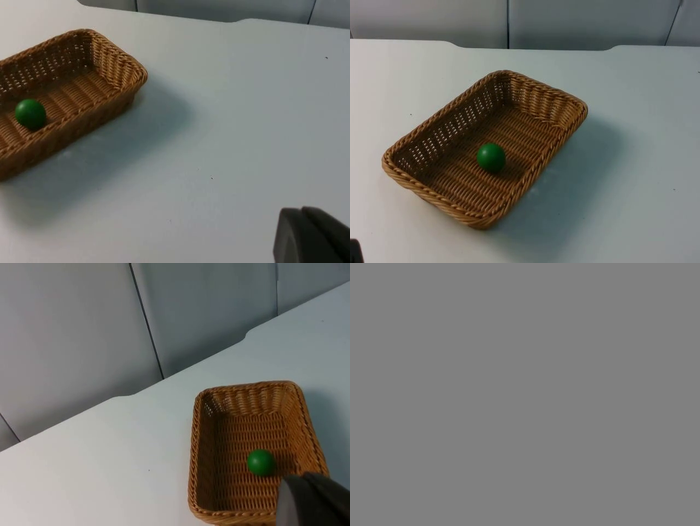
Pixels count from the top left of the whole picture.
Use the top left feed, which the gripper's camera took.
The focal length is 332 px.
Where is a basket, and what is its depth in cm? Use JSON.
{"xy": [117, 52], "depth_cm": 54.4}
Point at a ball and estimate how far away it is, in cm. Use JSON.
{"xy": [30, 113], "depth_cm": 48.4}
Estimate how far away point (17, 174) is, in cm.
45.9
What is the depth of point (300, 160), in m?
0.471
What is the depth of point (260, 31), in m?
0.696
